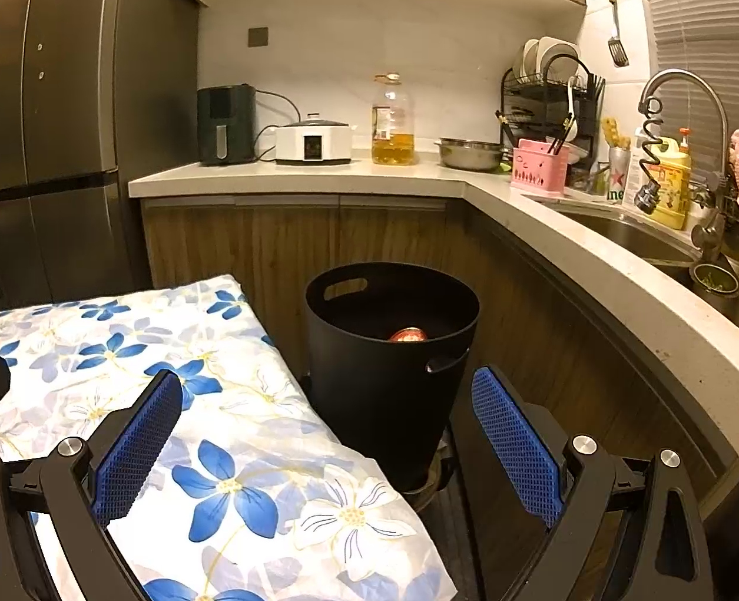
Operator: Tell me how far it is between point (368, 271) and the black bin at (391, 369). (Unit: centimetres) Answer in JSON.
Robot: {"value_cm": 21.7}
Operator: is point (207, 546) closer than 8.4 centimetres to the camera
Answer in JSON.
Robot: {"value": false}
Operator: Tell me if the black bin at (391, 369) is beyond 20 centimetres from the camera. Answer in JSON.
Robot: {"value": true}
Operator: Along the viewing direction, how far away is point (195, 61)? (Unit: centimetres) Answer in JSON.
Robot: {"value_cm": 112.8}
Operator: How far apart, point to point, are point (420, 380) and point (195, 61)? (Unit: centimetres) Answer in JSON.
Robot: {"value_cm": 152.2}
Operator: In this picture, how far from the camera is point (56, 370)? (Unit: centimetres) Answer in JSON.
Robot: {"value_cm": 32.5}
Operator: Distance of point (285, 75) from the lens? (Unit: centimetres) Answer in JSON.
Robot: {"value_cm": 122.3}
Operator: Tell me the distance from the viewpoint to point (116, 43). (Unit: centimetres) Answer in JSON.
Robot: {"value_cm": 61.2}
